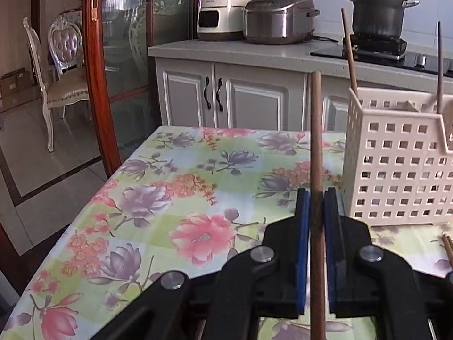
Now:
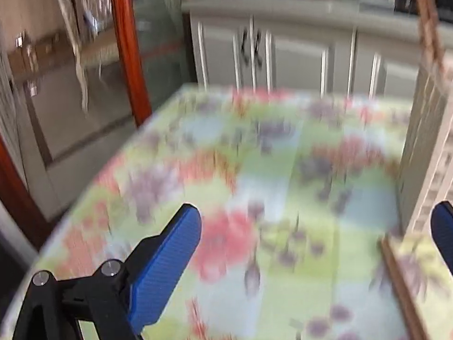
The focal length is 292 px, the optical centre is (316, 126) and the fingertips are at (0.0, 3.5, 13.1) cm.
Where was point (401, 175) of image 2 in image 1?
[343, 183]
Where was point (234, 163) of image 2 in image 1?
[211, 182]
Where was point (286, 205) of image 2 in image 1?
[255, 210]
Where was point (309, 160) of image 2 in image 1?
[271, 178]
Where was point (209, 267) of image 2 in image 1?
[198, 253]
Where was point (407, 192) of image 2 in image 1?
[346, 193]
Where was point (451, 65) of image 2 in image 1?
[372, 93]
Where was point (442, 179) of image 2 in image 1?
[368, 178]
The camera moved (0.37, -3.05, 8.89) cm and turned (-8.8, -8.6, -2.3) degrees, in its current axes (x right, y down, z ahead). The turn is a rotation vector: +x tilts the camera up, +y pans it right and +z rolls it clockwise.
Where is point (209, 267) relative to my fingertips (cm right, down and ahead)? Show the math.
In image 1: (198, 253)
Lens distortion: large, but it has little effect on this depth
Corrected for the turn = (198, 253) rotated by (8.8, 8.6, 2.3) degrees = (247, 195)
Disparity in y = 195 - 267 = -72 px
Pixels from centre = 195 - 126 = 69 px
Depth = (focal length * move down - pixels from centre * move ahead) / disparity = (292 * (-3.05) - 69 * 8.89) / (-72) = (-890.6 - 613.41) / (-72) = -1504.01 / (-72) = 20.9 cm
Right of the camera ≈ -8.8 cm
Down from the camera ≈ 11.7 cm
Offset = (right, down, depth) - fingertips = (-8.8, 11.7, 20.9) - (0.0, 3.5, 13.1) = (-8.8, 8.2, 7.8) cm
If I closed now, would that point be between the fingertips? no
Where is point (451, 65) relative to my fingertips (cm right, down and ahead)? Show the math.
In image 1: (372, 93)
Lens distortion: too large to triangulate
Depth ≈ 23.1 cm
Right of the camera ≈ 11.7 cm
Down from the camera ≈ -5.3 cm
Offset = (right, down, depth) - fingertips = (11.7, -5.3, 23.1) - (0.0, 3.5, 13.1) = (11.7, -8.8, 10.0) cm
If I closed now, would that point be between the fingertips? no
